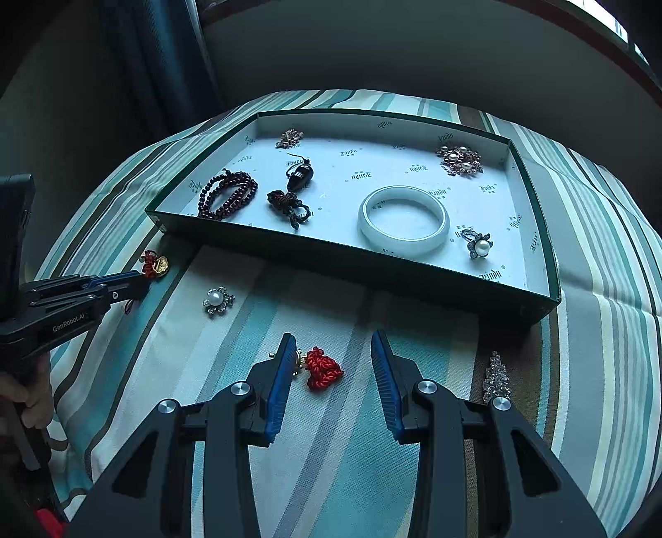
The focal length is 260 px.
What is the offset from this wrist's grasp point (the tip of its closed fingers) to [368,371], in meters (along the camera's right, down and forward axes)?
(0.018, 0.014, 0.001)

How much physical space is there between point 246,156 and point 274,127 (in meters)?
0.064

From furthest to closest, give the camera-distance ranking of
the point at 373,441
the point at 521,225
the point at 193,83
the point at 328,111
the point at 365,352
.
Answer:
the point at 193,83 > the point at 328,111 > the point at 521,225 > the point at 365,352 > the point at 373,441

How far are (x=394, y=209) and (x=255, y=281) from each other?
12.1cm

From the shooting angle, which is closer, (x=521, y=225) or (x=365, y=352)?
(x=365, y=352)

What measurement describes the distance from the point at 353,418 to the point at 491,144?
29.4 centimetres

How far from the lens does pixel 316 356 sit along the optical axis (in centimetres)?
13.0

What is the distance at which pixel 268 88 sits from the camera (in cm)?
70.0

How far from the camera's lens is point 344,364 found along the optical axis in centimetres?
13.4

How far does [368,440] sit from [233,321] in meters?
0.110

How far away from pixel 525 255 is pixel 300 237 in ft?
0.550

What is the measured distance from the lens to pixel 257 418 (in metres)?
0.065

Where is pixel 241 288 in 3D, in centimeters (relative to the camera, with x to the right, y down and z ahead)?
(-6.4, 0.8, 17.0)

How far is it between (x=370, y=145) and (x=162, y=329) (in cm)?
27.5

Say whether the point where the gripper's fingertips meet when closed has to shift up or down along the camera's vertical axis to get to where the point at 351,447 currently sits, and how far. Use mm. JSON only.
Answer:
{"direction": "down", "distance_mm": 50}

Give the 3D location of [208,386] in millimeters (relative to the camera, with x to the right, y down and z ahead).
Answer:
(-77, 67, 132)

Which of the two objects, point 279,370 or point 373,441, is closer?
point 279,370

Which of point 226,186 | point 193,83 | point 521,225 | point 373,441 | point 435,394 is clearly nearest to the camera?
point 435,394

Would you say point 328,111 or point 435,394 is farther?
point 328,111

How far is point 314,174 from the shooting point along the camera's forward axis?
0.772 feet

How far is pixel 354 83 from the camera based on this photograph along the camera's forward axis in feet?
2.014

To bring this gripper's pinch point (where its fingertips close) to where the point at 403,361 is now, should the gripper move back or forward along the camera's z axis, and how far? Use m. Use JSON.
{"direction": "back", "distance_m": 0.037}

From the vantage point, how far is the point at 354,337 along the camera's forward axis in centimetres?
14.2

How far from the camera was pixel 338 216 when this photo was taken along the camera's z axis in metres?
0.196

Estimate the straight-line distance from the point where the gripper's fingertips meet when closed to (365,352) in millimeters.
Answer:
19

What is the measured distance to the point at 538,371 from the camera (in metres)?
0.111

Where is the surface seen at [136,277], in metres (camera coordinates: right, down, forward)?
(-0.162, 0.000, 0.163)
